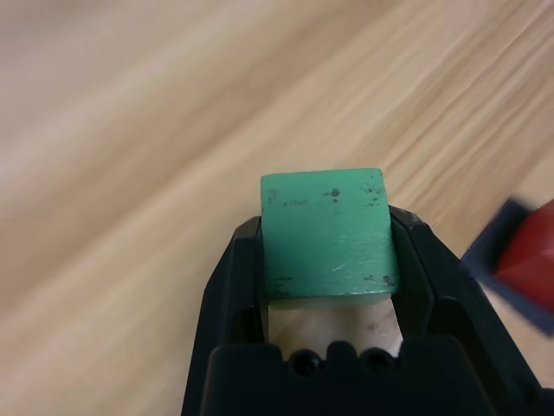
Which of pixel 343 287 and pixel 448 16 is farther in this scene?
pixel 448 16

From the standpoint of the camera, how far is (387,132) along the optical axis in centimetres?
21.3

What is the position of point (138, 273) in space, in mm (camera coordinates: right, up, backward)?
(-71, -33, -175)

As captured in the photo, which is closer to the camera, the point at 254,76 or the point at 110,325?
the point at 110,325

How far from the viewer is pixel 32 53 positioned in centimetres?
24.0

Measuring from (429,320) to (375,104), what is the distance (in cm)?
17.0

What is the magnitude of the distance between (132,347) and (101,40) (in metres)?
0.21

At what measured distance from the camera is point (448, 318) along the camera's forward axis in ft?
0.27

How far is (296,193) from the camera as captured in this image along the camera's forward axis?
118 millimetres

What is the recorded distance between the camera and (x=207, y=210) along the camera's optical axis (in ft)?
0.63

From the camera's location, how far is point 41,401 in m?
0.15

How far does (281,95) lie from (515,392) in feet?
0.66

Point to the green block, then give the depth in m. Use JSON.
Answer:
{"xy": [327, 232], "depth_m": 0.113}

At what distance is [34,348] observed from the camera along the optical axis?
0.16 m

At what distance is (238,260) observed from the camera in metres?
0.10

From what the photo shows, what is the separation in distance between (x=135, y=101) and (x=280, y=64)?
0.327 ft

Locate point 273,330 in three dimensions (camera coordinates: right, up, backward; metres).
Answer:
(-0.002, -0.058, -0.163)
